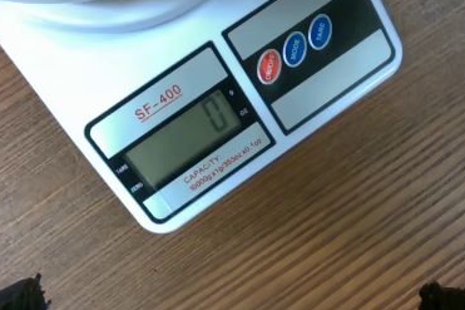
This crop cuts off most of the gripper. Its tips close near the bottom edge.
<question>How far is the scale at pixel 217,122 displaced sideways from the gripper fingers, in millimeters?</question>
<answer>12 mm to the left</answer>
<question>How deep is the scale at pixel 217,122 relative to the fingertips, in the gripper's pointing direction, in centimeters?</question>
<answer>10.3 cm</answer>
